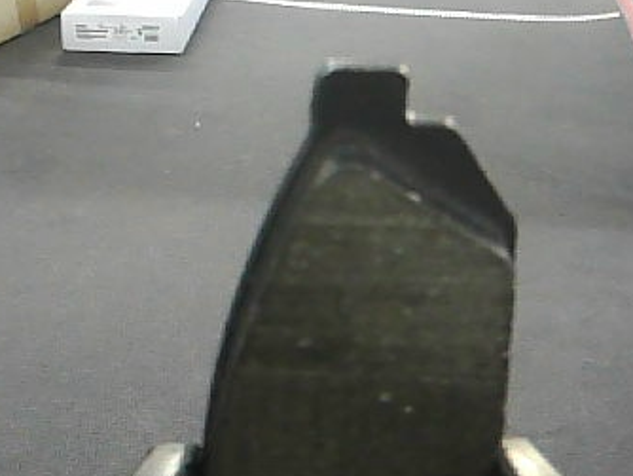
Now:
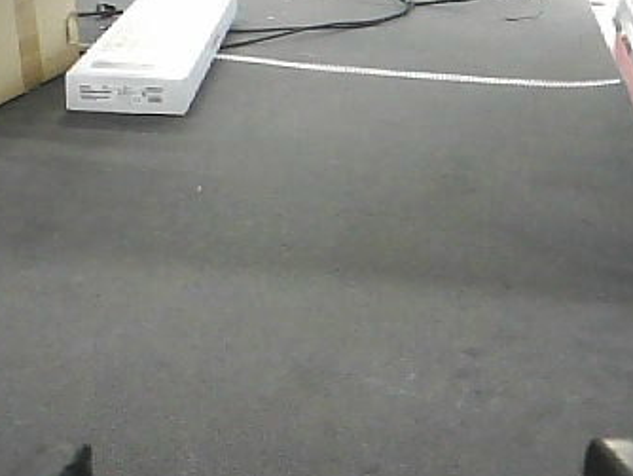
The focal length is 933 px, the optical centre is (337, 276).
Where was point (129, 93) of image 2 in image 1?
[126, 32]
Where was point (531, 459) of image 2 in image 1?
[527, 374]
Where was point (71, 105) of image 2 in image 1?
[67, 44]
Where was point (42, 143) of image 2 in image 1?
[40, 82]
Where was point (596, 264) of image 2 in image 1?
[592, 192]
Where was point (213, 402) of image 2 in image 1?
[216, 325]
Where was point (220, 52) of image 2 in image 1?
out of view
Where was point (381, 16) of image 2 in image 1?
out of view
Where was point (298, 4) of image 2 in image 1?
out of view
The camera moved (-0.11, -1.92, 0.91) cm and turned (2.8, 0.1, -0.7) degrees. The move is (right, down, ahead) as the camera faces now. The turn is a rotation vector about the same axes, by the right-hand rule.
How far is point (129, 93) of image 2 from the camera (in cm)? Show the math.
In image 1: (126, 32)
Lens distortion: small
With the camera's turn undone = (126, 32) rotated by (-2.8, -0.1, 0.7) degrees = (129, 78)
Parallax in y = 78 - 93 = -15 px
Pixels from centre = 78 - 276 = -198 px
Depth = (focal length * move down - pixels from centre * move ahead) / parallax = (933 * (-1.92) - (-198) * 0.91) / (-15) = (-1791.36 - (-180.18)) / (-15) = -1611.18 / (-15) = 107.4 cm
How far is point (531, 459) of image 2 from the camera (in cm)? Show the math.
In image 1: (527, 374)
Lens distortion: small
With the camera's turn undone = (527, 374) rotated by (-2.8, -0.1, 0.7) degrees = (525, 423)
Parallax in y = 423 - 459 = -36 px
Pixels from centre = 423 - 276 = 147 px
Depth = (focal length * move down - pixels from centre * move ahead) / parallax = (933 * (-1.92) - 147 * 0.91) / (-36) = (-1791.36 - 133.77) / (-36) = -1925.13 / (-36) = 53.5 cm
